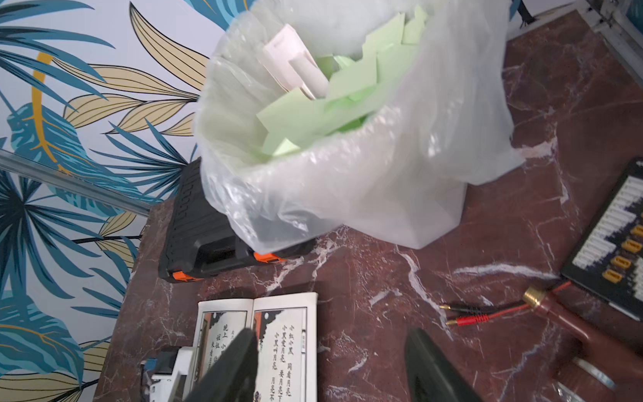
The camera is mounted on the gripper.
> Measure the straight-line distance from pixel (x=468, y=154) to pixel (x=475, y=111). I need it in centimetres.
3 cm
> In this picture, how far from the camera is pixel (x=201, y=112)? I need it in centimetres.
22 cm
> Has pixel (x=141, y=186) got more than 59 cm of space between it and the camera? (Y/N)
Y
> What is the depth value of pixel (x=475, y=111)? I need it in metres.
0.13 m
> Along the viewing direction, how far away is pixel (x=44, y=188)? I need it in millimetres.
726 mm
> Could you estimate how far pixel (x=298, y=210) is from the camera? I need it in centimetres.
16 cm
